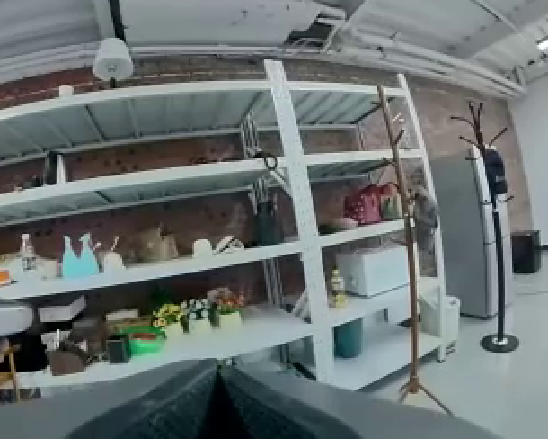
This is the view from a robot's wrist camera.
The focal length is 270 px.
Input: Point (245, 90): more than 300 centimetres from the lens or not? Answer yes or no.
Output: No
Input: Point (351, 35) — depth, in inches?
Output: 77.7 inches
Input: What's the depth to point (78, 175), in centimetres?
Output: 150.4 centimetres
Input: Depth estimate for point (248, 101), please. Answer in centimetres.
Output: 152.0 centimetres
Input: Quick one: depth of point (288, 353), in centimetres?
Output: 186.9 centimetres
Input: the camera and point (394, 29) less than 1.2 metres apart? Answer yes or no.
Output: No
